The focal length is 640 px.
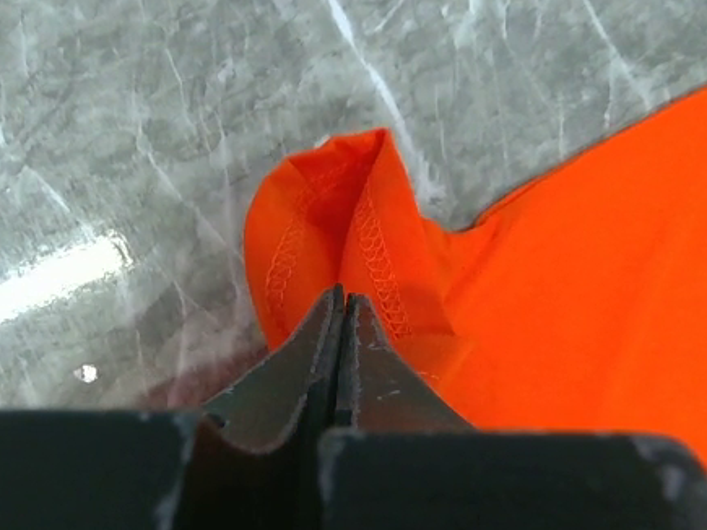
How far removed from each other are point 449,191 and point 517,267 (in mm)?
44

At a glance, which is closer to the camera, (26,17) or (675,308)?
(26,17)

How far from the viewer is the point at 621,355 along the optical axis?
28.3cm

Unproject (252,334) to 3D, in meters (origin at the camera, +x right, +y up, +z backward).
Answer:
(-0.038, -0.026, -0.242)

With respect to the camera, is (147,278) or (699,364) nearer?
(147,278)

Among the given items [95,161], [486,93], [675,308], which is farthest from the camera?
[675,308]

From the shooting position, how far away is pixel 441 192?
26.1 centimetres

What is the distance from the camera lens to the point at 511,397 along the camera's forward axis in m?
0.270

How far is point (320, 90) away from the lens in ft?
0.806

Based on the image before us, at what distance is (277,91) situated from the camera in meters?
0.241

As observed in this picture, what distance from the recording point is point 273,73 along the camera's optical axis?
241 millimetres

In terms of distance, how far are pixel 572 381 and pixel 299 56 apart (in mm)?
179

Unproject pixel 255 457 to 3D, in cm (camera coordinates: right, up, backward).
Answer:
(-0.7, -1.3, -4.4)

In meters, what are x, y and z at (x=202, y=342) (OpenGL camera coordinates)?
(-0.055, -0.028, -0.237)

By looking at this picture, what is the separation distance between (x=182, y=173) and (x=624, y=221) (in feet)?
0.627

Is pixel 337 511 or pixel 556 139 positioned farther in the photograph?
pixel 556 139

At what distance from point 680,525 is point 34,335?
22.8 cm

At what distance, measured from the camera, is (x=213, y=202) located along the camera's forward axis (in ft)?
0.775

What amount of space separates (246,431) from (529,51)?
24.3cm

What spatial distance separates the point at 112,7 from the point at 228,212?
8.4 centimetres

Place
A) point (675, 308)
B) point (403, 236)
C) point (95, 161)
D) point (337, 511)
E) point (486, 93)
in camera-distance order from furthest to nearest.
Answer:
point (675, 308), point (486, 93), point (95, 161), point (403, 236), point (337, 511)

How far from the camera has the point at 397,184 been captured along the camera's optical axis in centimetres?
20.5

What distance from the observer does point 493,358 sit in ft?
0.874
